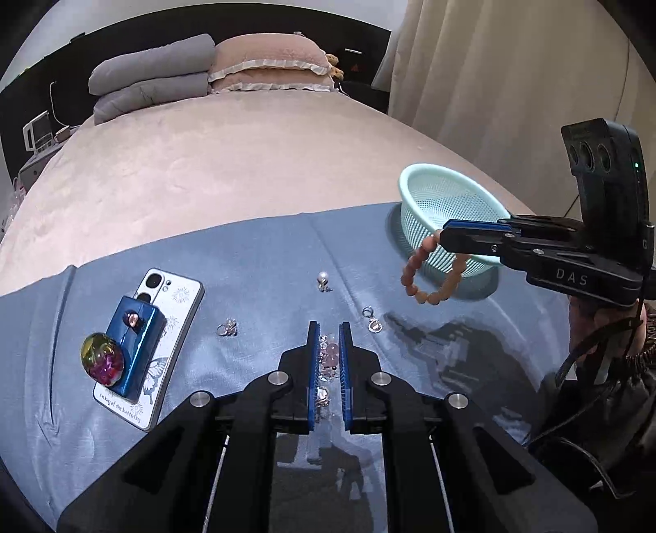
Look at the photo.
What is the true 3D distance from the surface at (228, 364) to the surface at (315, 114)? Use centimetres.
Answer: 80.2 centimetres
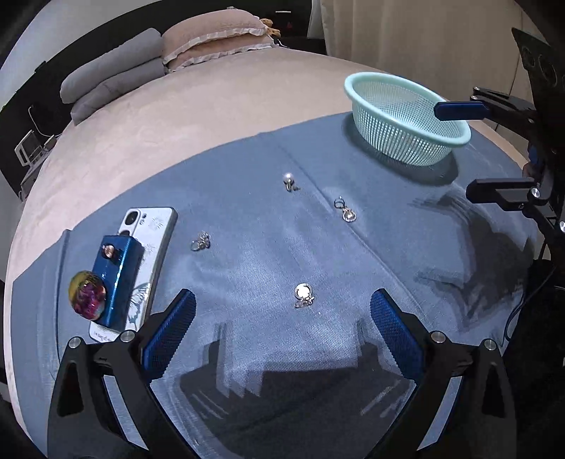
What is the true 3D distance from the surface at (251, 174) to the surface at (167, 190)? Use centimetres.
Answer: 10.6 centimetres
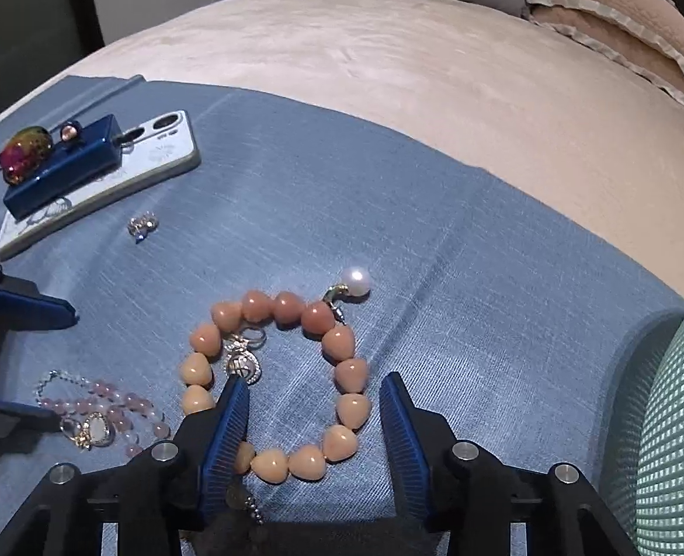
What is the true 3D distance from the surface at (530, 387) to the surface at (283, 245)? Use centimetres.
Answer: 11.9 centimetres
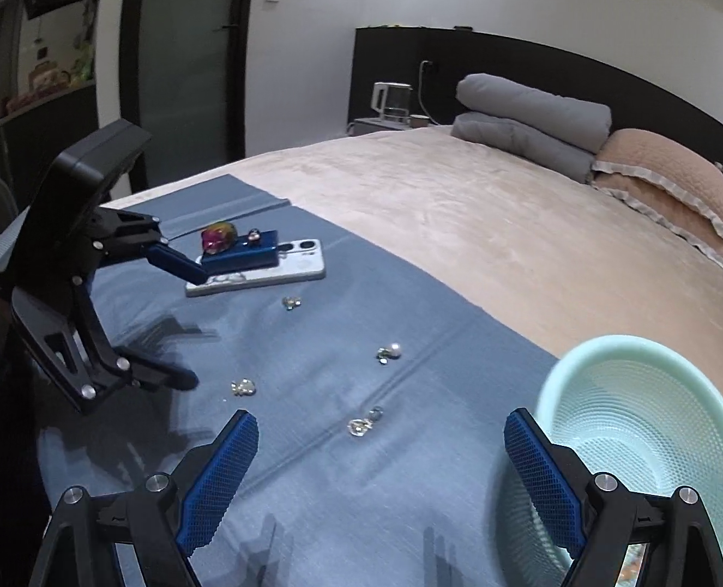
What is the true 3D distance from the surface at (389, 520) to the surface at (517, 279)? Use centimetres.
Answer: 31.8 centimetres
